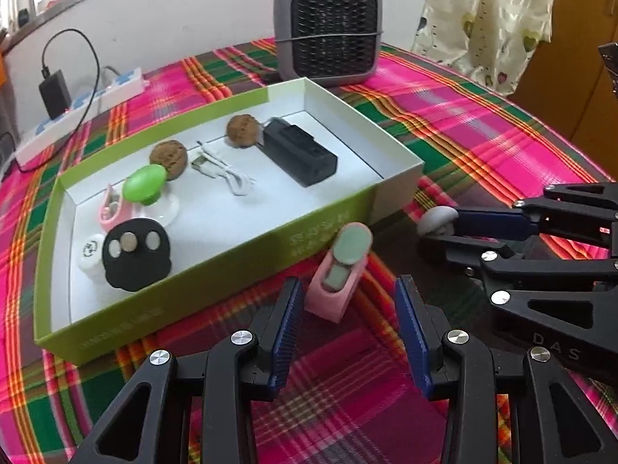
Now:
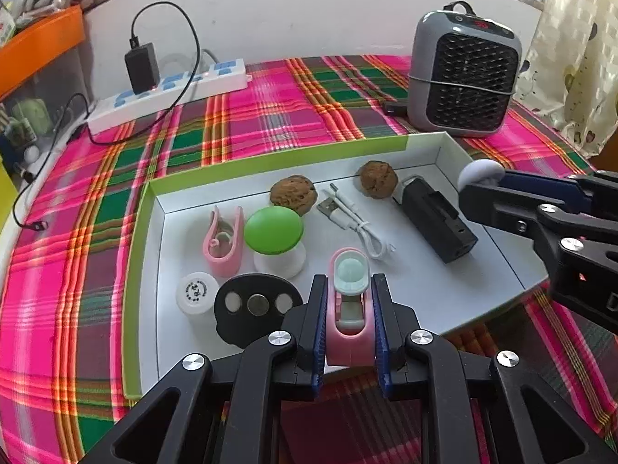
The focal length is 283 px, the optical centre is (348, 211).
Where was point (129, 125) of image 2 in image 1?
[49, 148]
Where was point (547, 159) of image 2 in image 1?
[435, 90]
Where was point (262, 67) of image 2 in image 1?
[160, 71]
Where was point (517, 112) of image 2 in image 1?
[403, 58]
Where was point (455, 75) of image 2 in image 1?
[312, 28]
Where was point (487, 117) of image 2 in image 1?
[356, 60]
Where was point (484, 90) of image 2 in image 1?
[346, 36]
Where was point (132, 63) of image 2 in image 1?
[45, 91]
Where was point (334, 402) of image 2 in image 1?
[206, 329]
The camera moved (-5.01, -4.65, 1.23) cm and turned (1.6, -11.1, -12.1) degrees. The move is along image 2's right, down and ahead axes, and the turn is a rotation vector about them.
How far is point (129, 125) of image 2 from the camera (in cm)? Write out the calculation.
Same point in image 1: (49, 148)
Lens distortion: too large to triangulate
Depth ≈ 28.3 cm
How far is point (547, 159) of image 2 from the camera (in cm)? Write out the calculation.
Same point in image 1: (435, 90)
Lens distortion: too large to triangulate
Depth ≈ 28.6 cm
